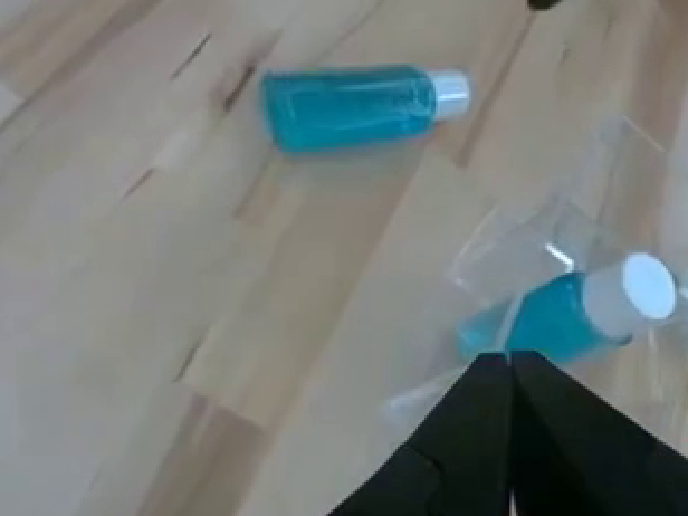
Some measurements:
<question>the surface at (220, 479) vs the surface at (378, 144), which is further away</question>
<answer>The surface at (378, 144)</answer>
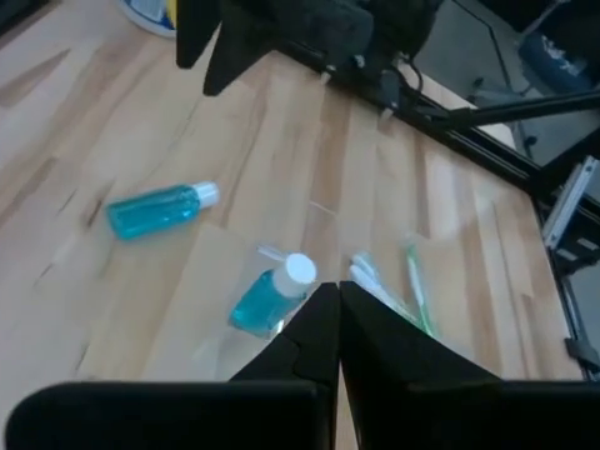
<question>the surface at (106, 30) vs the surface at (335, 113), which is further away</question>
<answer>The surface at (335, 113)</answer>
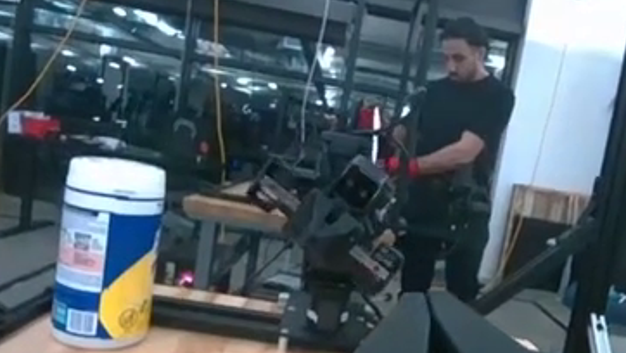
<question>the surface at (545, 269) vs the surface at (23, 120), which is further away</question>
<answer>The surface at (23, 120)</answer>
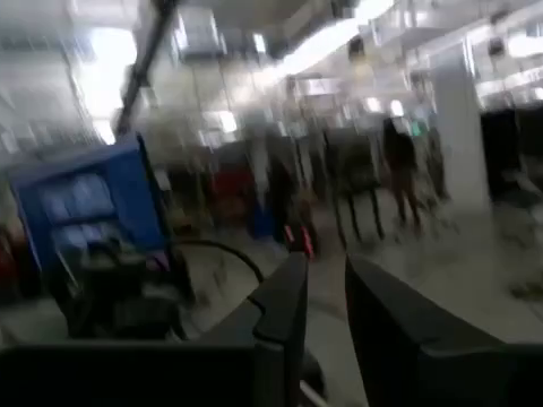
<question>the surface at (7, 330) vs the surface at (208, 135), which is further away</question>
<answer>The surface at (208, 135)</answer>
